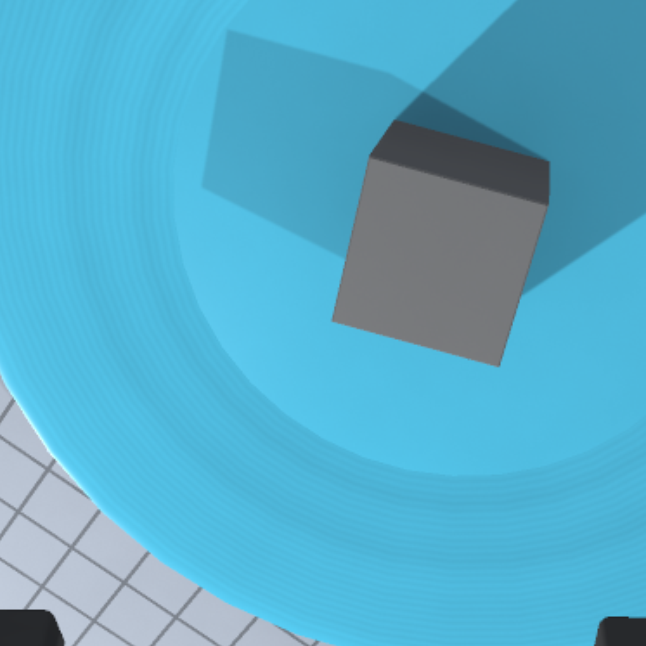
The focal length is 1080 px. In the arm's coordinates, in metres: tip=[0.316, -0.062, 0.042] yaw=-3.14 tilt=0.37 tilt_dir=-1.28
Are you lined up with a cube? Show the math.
Cube: pixel (442, 241)
Going straight down, the gripper lands at: (444, 250)
Error right in the image ~ 0.000 m
Error up in the image ~ 0.002 m
Image right, in the arm's axes = (cos(yaw), sin(yaw)) = (cos(-3.14), sin(-3.14)) = (-1.000, -0.002)
Image up, in the arm's axes = (-sin(yaw), cos(yaw)) = (0.002, -1.000)
Move = error right * image right + error up * image up = 0.000 * (-1.000, -0.002) + 0.002 * (0.002, -1.000) = (0.000, -0.002) m
Target = tip + move = (0.316, -0.062) + (0.000, -0.002) = (0.316, -0.064) m
Distance to move = sqrt(0.000**2 + (-0.002)**2) = 0.002 m
Lined up (within 0.02 m)? 0.002 < 0.02, so yes
